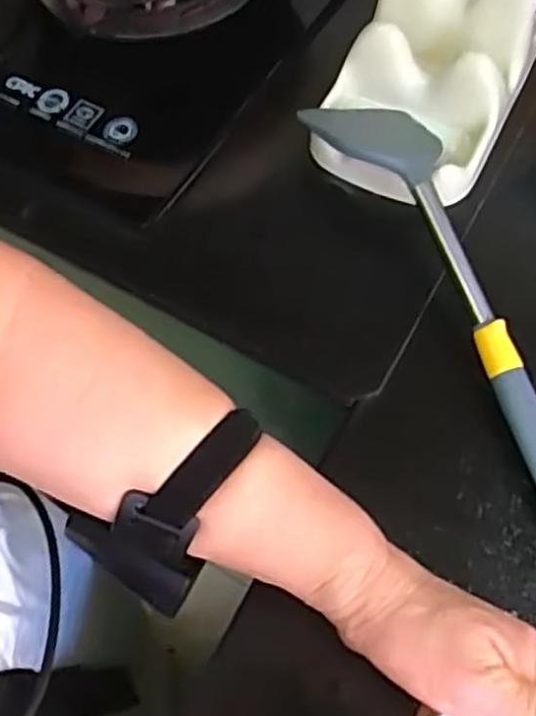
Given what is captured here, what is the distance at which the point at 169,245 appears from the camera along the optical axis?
2.586 ft

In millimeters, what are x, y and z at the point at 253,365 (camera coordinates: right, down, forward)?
(-9, 3, 519)

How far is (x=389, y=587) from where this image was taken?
0.345 metres

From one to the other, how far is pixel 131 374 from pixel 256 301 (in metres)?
0.473

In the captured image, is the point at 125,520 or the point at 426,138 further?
the point at 426,138

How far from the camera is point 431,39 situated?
56.9cm

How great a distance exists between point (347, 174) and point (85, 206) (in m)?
0.321

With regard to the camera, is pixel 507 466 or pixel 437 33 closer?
pixel 507 466

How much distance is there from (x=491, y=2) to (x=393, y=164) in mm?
168

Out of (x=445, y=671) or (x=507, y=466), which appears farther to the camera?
(x=507, y=466)

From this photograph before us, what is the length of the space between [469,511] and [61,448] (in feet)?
0.780

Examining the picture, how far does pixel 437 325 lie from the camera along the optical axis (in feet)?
1.615

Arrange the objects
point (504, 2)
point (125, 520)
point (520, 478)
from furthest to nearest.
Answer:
point (504, 2)
point (520, 478)
point (125, 520)

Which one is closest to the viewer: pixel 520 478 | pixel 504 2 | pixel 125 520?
pixel 125 520

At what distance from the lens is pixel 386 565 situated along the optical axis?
0.350 meters

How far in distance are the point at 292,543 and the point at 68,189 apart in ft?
1.673

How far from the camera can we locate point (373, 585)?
344 mm

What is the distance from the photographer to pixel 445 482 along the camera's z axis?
44.8 cm

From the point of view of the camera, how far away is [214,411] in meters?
0.347

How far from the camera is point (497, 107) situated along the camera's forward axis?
51.5 centimetres

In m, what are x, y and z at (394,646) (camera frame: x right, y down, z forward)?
(0.055, 0.121, 0.337)

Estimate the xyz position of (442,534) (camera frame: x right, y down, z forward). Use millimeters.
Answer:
(100, 97, 433)

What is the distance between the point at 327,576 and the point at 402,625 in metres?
0.038
